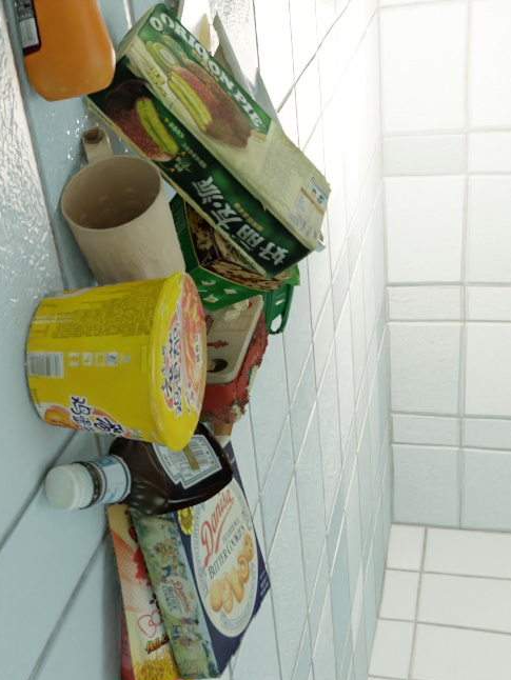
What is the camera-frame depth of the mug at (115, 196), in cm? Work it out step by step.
Opposite edges: (97, 127), (133, 281)
Real span parallel to the image plane: about 13.4 cm
Span in pixels = sqrt((133 - 97)^2 + (281 - 127)^2) = 158 px
Focal length: about 970 px
Distance from the camera = focal length * real span / span in pixels = 970 * 13.4 / 158 = 82.3 cm
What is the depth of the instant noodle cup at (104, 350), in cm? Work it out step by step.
Opposite edges: (24, 360), (206, 360)
Real span parallel to the image plane: about 14.2 cm
Span in pixels = 206 - 24 = 182 px
Distance from the camera = focal length * real span / span in pixels = 970 * 14.2 / 182 = 75.7 cm
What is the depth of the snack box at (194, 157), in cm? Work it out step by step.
Opposite edges: (117, 46), (319, 248)
Real span parallel to the image plane: about 25.5 cm
Span in pixels = sqrt((319 - 117)^2 + (248 - 46)^2) = 286 px
Distance from the camera = focal length * real span / span in pixels = 970 * 25.5 / 286 = 86.5 cm
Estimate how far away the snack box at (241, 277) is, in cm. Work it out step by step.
Opposite edges: (169, 204), (299, 283)
Real span parallel to the image plane: about 14.9 cm
Span in pixels = sqrt((299 - 169)^2 + (283 - 204)^2) = 152 px
Distance from the camera = focal length * real span / span in pixels = 970 * 14.9 / 152 = 95.1 cm
